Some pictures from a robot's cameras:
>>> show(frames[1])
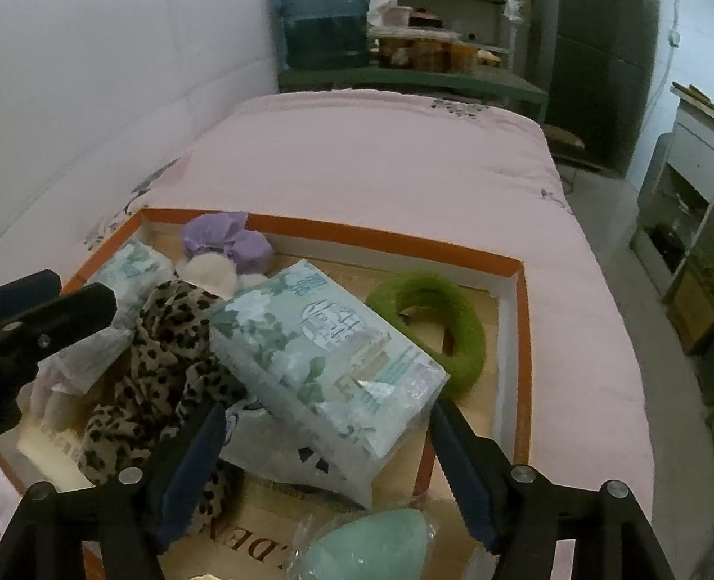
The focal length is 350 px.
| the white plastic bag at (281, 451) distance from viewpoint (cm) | 12.0 |
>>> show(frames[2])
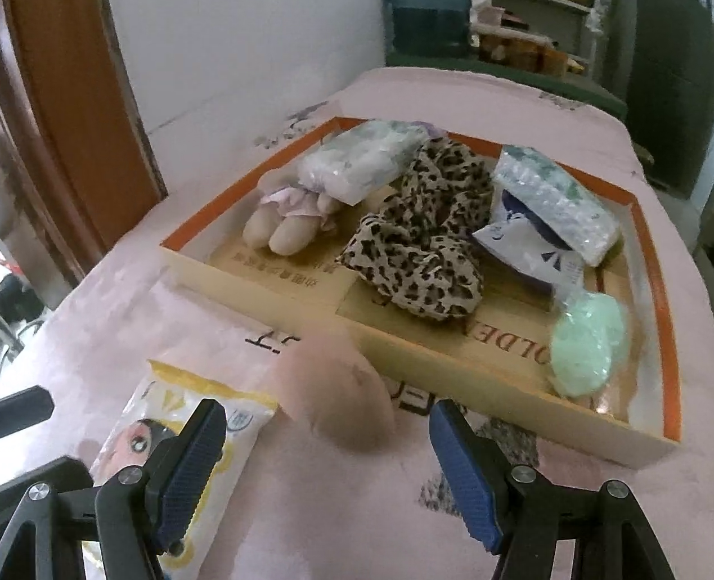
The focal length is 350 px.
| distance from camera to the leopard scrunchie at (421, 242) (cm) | 19.0 |
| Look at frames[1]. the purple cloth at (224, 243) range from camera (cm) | 20.1 |
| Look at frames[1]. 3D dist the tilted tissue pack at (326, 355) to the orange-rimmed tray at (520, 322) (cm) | 12.1 |
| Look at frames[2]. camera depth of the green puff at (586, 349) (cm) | 12.7 |
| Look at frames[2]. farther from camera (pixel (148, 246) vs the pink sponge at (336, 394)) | pixel (148, 246) |
